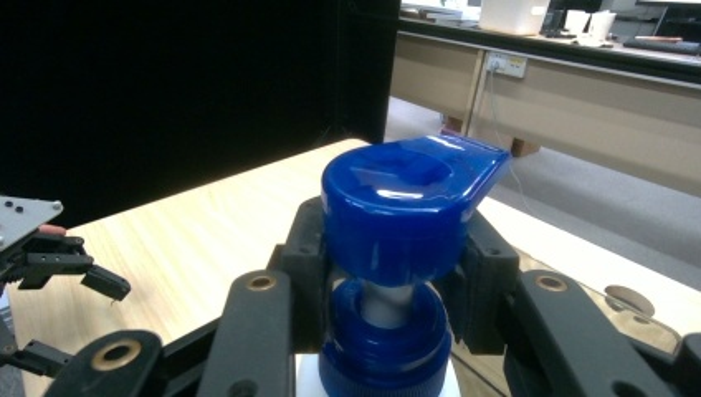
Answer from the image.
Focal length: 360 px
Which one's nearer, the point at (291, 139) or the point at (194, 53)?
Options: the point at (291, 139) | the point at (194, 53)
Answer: the point at (194, 53)
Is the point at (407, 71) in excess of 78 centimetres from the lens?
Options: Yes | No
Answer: Yes
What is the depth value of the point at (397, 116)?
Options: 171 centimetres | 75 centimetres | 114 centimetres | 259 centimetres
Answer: 259 centimetres
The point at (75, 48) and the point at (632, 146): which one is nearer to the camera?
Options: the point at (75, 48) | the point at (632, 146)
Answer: the point at (75, 48)
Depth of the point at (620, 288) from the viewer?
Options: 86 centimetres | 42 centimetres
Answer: 42 centimetres
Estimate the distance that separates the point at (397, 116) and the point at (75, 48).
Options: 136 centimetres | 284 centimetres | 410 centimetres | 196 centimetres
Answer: 196 centimetres
